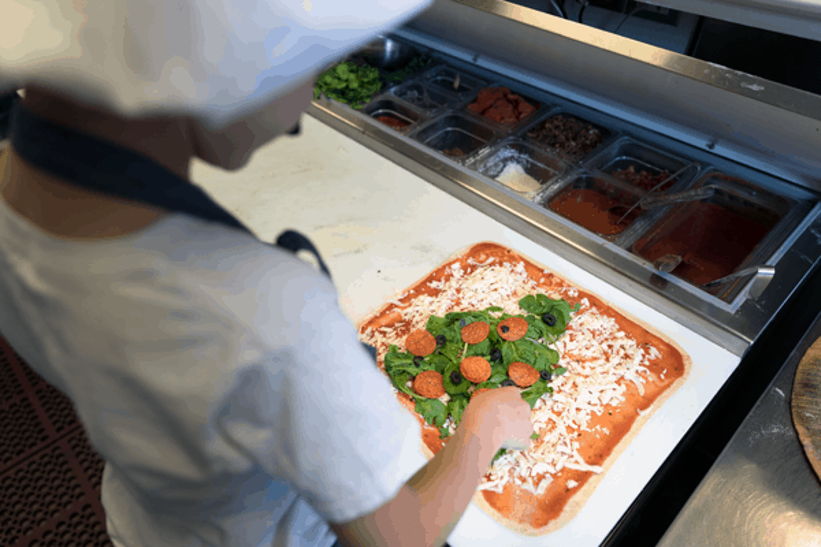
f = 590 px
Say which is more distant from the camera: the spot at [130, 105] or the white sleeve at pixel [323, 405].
The white sleeve at pixel [323, 405]
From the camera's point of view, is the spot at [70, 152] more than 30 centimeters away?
Yep
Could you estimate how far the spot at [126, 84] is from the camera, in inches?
16.1 inches
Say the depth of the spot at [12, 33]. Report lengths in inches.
17.2 inches
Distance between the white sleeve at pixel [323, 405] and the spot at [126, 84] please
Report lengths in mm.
281 millimeters
